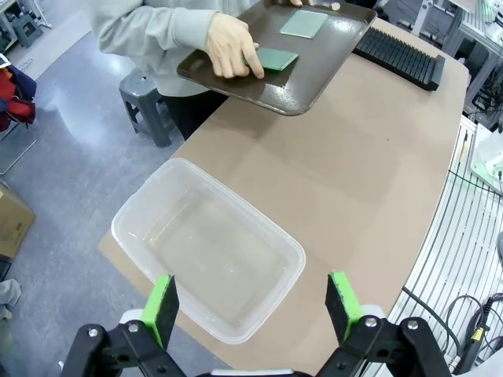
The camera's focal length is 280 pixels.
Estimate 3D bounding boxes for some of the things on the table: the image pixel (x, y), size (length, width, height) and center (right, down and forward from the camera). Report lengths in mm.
- clear plastic container: [232, 266]; [327, 211, 96]; [-86, 112, 512] mm

